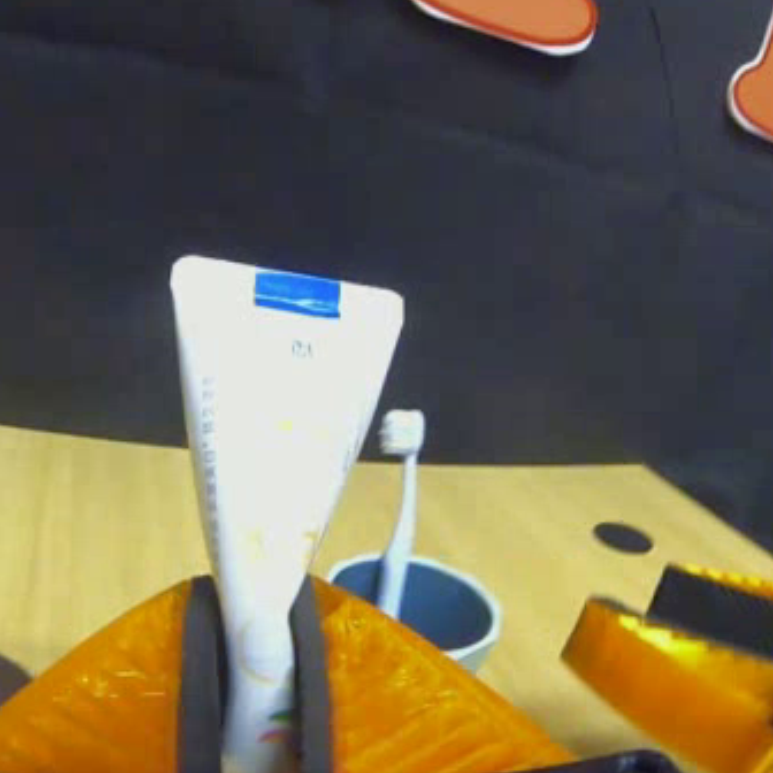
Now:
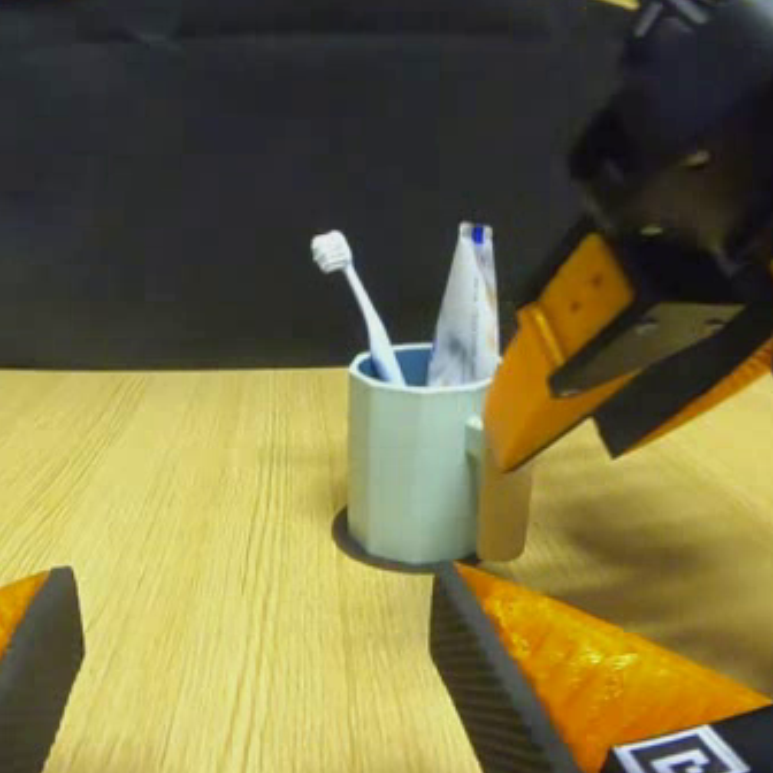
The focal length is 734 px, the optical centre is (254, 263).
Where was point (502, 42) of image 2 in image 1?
[241, 85]
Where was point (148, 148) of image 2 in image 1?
out of view
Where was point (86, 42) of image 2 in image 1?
out of view
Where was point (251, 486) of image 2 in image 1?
out of view
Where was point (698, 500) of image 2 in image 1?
hidden
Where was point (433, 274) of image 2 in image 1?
[76, 340]
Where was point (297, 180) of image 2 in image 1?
out of view
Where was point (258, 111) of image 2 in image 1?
out of view
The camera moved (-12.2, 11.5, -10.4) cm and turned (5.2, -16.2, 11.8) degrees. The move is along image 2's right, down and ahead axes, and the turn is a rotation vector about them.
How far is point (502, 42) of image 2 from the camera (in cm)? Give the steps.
Same point in image 1: (241, 85)
Lens distortion: too large to triangulate
Estimated depth ≈ 58.7 cm
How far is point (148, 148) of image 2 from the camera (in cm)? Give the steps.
Same point in image 1: out of view, so can't triangulate
Estimated depth ≈ 63.3 cm
